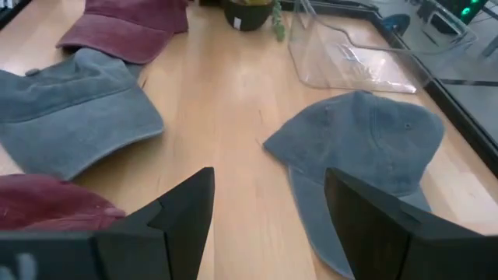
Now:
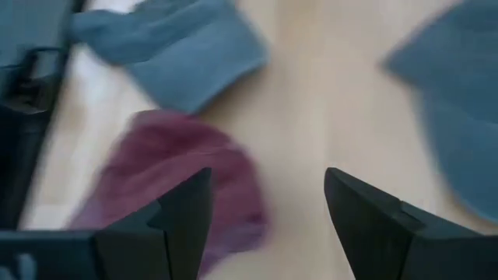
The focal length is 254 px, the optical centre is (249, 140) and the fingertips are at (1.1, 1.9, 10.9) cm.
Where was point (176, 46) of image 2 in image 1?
[66, 110]
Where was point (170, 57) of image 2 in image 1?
[56, 120]
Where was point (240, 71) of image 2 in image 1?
[133, 137]
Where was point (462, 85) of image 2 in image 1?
[314, 161]
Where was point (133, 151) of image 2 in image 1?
out of view
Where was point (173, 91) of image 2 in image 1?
[50, 154]
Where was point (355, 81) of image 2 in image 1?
[240, 157]
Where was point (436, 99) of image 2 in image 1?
[299, 172]
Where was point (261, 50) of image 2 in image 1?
[161, 121]
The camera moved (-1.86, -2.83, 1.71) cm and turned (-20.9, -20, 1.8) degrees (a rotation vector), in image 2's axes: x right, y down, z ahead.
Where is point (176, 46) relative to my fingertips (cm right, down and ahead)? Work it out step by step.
In image 1: (66, 110)
Lens distortion: small
With the camera's turn undone = (66, 110) rotated by (20.9, 20, -1.8) degrees = (164, 25)
Parallax in y = 25 - 46 = -21 px
Pixels from centre = 25 - 140 = -115 px
Depth = (focal length · move down - pixels from centre · move ahead) / parallax = (254 · (-2.83) - (-115) · 1.71) / (-21) = (-718.82 - (-196.65)) / (-21) = -522.17 / (-21) = 24.9 cm
Right of the camera = (x - centre x) · depth / focal length = (176 - 249) · 24.9 / 254 = -7.2 cm
Down from the camera = (y - centre y) · depth / focal length = (46 - 140) · 24.9 / 254 = -9.2 cm
From the fingertips = (right, down, depth) - fingertips = (-7.2, -9.2, 24.9) - (1.1, 1.9, 10.9) = (-8.3, -11.1, 14.0) cm
Between the fingers? no
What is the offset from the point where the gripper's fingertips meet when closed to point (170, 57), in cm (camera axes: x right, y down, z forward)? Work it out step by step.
In image 1: (56, 120)
Lens distortion: small
With the camera's turn undone = (56, 120) rotated by (20.9, 20, -1.8) degrees = (159, 36)
Parallax in y = 36 - 57 = -21 px
Pixels from centre = 36 - 140 = -104 px
Depth = (focal length · move down - pixels from centre · move ahead) / parallax = (254 · (-2.83) - (-104) · 1.71) / (-21) = (-718.82 - (-177.84)) / (-21) = -540.98 / (-21) = 25.8 cm
Right of the camera = (x - centre x) · depth / focal length = (170 - 249) · 25.8 / 254 = -8.0 cm
Down from the camera = (y - centre y) · depth / focal length = (57 - 140) · 25.8 / 254 = -8.4 cm
From the fingertips = (right, down, depth) - fingertips = (-8.0, -8.4, 25.8) - (1.1, 1.9, 10.9) = (-9.1, -10.3, 14.9) cm
Between the fingers? no
